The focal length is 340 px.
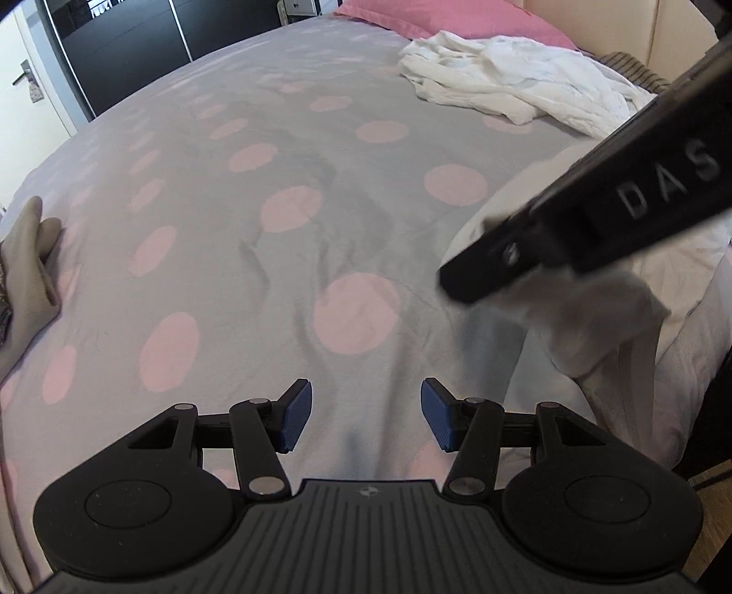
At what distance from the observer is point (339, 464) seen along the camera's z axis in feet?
0.641

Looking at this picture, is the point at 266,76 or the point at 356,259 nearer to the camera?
the point at 356,259

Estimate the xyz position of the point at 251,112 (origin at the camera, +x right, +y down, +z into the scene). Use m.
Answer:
(-0.203, -0.333, 0.502)

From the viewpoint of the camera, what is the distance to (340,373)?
0.230 metres

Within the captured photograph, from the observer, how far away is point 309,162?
0.377 metres

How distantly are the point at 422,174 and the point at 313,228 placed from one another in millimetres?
131

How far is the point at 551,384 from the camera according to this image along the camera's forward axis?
203mm

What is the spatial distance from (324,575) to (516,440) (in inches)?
2.70

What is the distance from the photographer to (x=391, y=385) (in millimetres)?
221

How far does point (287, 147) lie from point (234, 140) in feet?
0.372

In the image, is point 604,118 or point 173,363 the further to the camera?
point 604,118

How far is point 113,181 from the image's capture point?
18.25 inches

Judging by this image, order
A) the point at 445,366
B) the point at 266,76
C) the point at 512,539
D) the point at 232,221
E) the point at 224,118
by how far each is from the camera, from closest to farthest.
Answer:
the point at 512,539 → the point at 445,366 → the point at 232,221 → the point at 224,118 → the point at 266,76

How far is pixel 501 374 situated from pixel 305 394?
0.483 feet

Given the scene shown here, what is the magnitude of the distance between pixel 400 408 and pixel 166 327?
214 mm

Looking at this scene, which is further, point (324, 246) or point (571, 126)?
point (571, 126)

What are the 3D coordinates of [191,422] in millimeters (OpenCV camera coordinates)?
(-48, 32, 81)

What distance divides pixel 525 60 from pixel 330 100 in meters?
0.343

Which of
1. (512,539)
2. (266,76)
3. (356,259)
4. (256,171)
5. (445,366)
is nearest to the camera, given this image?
(512,539)

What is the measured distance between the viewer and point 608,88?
37.8 cm

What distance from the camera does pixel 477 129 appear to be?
38.9cm

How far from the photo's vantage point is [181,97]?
0.670 m

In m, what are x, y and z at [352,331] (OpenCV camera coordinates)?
(-0.011, 0.020, 0.247)
